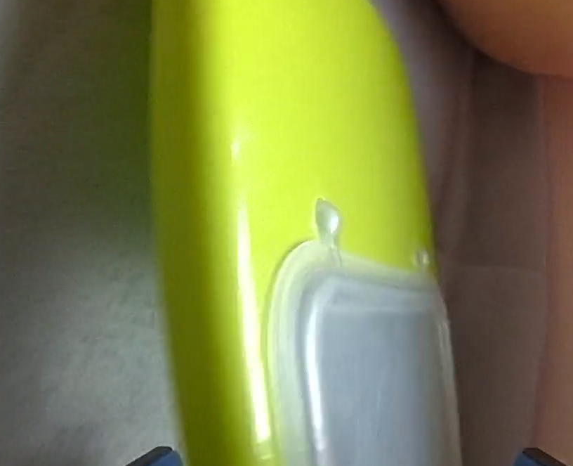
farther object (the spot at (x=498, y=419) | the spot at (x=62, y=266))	spot at (x=498, y=419)
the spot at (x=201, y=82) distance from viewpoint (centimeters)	11.8
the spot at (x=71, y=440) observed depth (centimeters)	16.5
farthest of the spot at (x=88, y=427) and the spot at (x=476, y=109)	spot at (x=476, y=109)
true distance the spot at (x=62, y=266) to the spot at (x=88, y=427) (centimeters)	5.8
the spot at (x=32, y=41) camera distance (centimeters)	17.0
